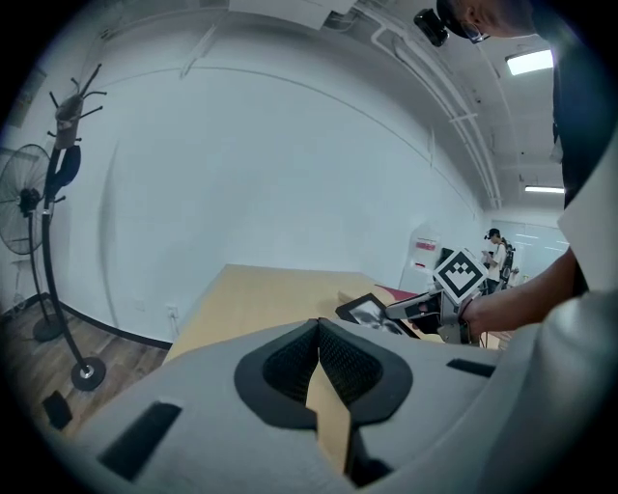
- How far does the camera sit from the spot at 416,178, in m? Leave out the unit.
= 1.253
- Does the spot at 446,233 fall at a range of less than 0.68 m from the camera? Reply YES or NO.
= NO
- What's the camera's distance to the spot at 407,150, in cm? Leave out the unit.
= 116.8
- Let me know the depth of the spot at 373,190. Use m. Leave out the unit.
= 1.082
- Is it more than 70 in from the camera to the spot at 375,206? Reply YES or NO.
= NO
